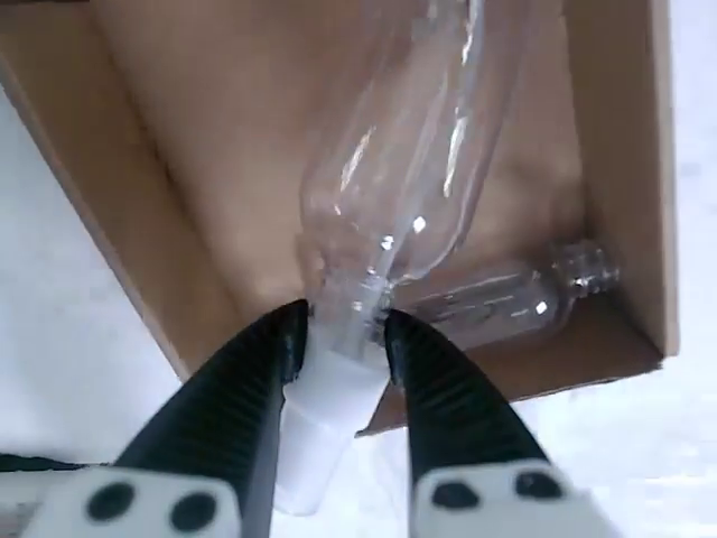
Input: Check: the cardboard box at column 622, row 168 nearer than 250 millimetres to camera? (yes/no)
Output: yes
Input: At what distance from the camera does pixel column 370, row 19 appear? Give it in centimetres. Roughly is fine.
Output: Its depth is about 16 centimetres.
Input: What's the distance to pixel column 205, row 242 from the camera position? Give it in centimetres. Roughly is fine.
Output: The camera is 20 centimetres from pixel column 205, row 242.
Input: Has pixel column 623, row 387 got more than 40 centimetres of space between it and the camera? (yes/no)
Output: no
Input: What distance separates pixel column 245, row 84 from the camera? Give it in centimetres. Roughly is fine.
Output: 17 centimetres from the camera.
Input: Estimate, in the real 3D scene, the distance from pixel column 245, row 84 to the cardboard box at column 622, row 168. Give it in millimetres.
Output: ~123 millimetres
